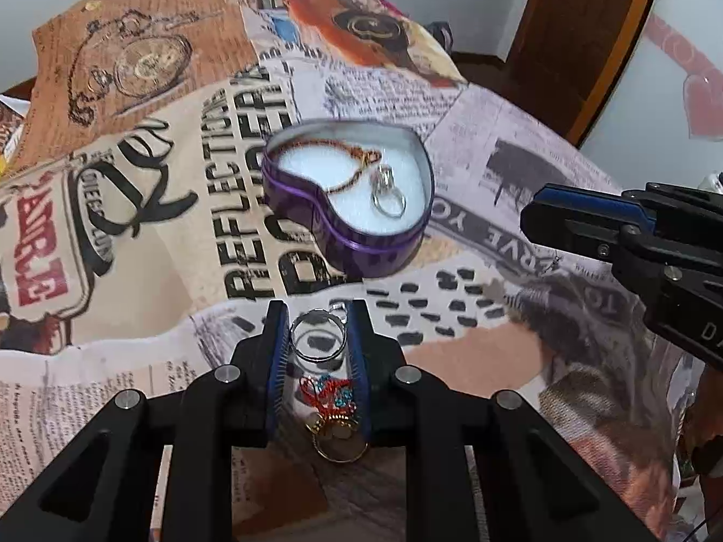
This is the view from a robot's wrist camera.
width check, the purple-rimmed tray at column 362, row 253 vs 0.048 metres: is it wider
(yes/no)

Yes

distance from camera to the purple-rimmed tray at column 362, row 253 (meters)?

0.155 metres

